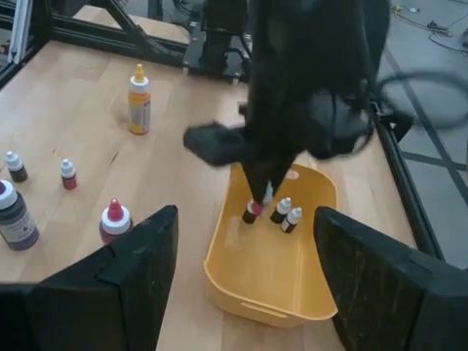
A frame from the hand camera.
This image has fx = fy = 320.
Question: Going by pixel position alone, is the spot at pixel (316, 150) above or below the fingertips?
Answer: Above.

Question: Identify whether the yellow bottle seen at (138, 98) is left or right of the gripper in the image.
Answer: Left.

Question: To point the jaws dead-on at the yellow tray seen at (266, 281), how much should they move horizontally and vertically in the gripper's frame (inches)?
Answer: 2.3 in to the right; 8.3 in down.

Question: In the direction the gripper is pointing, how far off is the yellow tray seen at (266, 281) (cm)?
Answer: About 22.8 cm.

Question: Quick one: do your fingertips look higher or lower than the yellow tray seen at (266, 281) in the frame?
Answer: Higher.

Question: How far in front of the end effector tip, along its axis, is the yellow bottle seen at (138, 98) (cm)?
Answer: About 39.3 cm.

